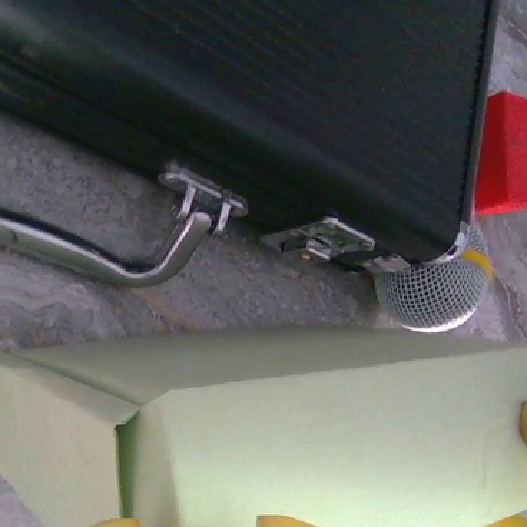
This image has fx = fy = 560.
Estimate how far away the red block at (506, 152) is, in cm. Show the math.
Actual size ~ 6.4 cm
Edges: (506, 92), (506, 212)
Apparent size = 212 - 92 = 120 px
Depth = focal length * actual size / apparent size = 560 * 6.4 / 120 = 29.9 cm
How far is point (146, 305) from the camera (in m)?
0.216
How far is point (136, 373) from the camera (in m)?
0.125
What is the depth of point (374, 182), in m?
0.190
